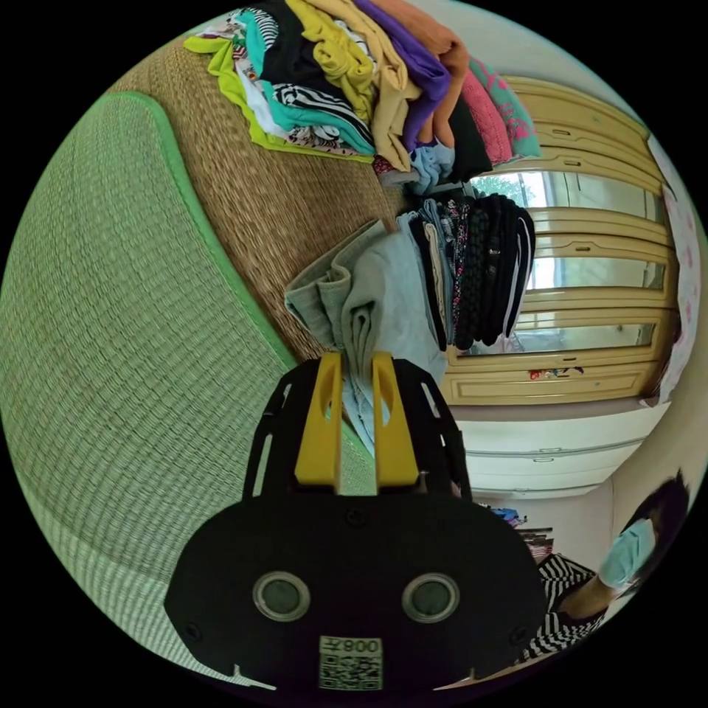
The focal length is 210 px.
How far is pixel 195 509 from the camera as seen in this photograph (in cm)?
6.8

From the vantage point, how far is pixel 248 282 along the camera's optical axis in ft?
0.35

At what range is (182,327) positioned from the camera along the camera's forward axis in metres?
0.07

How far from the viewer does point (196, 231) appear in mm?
74

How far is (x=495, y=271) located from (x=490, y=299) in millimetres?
57

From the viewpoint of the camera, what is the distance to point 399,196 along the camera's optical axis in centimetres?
33.1

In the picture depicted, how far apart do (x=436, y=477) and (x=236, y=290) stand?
0.413 ft

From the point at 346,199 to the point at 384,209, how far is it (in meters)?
0.12

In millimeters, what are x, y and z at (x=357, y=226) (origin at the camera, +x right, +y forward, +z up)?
(0, 214, 158)

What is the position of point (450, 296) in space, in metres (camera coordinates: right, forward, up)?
(0.182, 0.369, 0.126)

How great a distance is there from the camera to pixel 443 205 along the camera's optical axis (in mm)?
283

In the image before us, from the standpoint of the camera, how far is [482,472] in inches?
49.81

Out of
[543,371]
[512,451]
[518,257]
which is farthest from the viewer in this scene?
[512,451]

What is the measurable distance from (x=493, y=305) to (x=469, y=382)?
659 millimetres

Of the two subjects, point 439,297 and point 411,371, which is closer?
point 411,371

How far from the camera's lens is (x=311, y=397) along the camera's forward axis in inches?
3.49

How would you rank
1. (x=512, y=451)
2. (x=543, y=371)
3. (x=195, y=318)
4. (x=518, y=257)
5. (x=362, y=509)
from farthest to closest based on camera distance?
(x=512, y=451) > (x=543, y=371) > (x=518, y=257) > (x=195, y=318) > (x=362, y=509)

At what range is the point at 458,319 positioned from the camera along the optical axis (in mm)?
389

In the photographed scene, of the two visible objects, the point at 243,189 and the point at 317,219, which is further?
the point at 317,219

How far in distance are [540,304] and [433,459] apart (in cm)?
80.7

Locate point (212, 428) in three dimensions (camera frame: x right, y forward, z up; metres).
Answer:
(-0.071, 0.085, -0.033)

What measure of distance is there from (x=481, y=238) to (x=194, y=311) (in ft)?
1.35

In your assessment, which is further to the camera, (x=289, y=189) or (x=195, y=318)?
(x=289, y=189)
